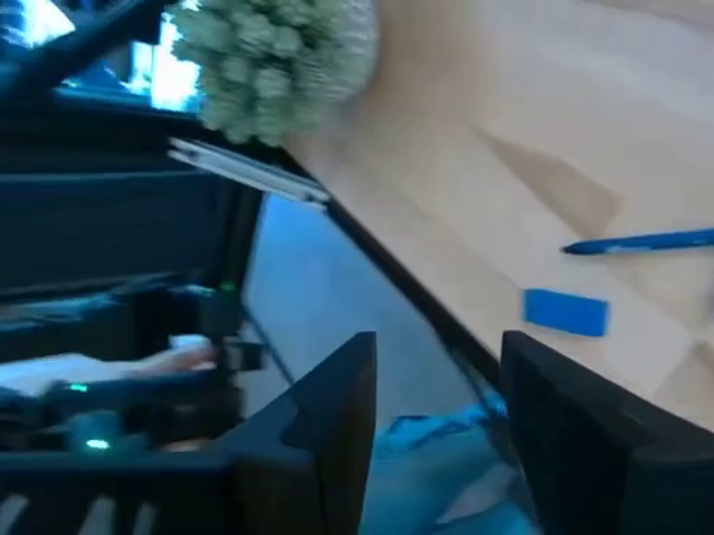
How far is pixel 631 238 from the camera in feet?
0.79

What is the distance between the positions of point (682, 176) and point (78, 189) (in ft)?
9.32

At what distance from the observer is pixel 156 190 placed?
271.6cm

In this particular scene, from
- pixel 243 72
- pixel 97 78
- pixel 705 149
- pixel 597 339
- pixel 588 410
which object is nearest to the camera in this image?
pixel 588 410

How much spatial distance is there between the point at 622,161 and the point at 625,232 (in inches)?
1.50

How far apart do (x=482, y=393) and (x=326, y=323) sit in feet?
5.05

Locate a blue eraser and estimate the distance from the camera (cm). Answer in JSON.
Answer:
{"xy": [567, 311], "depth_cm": 27.3}

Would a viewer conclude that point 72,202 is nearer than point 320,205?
No

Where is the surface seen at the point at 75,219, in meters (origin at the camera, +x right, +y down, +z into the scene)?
(-1.433, -0.247, 2.578)

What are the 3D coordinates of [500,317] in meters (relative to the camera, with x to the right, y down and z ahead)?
(0.097, 0.034, 0.316)

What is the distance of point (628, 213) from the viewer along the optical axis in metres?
0.24

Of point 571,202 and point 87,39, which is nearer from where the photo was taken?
point 571,202

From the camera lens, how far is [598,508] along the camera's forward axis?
0.06 m

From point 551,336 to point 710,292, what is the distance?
9.3cm

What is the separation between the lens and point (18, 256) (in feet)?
8.17

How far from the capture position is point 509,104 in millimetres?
295

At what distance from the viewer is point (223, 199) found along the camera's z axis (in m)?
0.61

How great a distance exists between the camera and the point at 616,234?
0.815ft
